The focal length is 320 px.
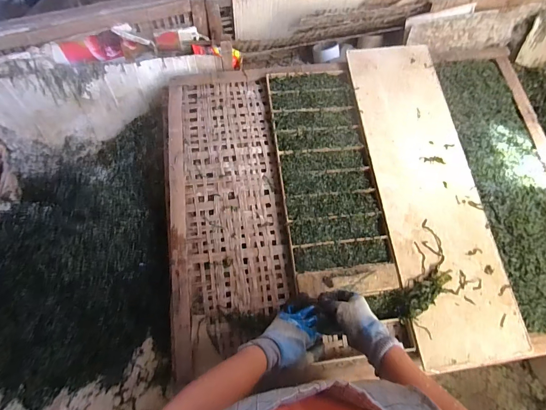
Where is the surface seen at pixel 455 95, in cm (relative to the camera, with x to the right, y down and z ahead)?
(49.4, -29.7, 85.6)

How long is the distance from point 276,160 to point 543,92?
933 millimetres

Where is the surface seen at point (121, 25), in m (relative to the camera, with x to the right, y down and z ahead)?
(-0.400, -0.474, 0.836)

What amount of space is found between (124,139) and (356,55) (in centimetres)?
70.7

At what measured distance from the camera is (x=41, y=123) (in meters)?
0.944

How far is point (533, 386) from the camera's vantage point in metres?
1.307

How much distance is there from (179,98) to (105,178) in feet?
0.980

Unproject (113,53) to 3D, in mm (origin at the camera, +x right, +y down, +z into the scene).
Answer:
(-456, -434, 907)

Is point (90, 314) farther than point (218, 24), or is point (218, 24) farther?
point (218, 24)

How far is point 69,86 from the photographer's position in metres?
0.888

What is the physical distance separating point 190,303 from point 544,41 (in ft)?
4.683

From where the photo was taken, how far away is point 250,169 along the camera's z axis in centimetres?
78.8

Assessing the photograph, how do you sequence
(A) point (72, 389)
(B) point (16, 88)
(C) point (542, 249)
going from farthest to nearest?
(B) point (16, 88), (C) point (542, 249), (A) point (72, 389)

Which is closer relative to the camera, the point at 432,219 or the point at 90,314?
the point at 90,314

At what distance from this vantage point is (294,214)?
2.404 feet

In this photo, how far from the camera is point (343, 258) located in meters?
0.709

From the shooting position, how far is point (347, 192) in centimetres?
76.2

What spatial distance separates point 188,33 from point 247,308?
0.756 metres

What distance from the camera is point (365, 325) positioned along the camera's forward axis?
1.697ft

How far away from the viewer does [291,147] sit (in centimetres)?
79.2

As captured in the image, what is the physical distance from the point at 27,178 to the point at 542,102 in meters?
1.622

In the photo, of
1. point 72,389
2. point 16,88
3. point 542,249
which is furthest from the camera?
point 16,88

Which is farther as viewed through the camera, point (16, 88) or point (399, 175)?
point (16, 88)
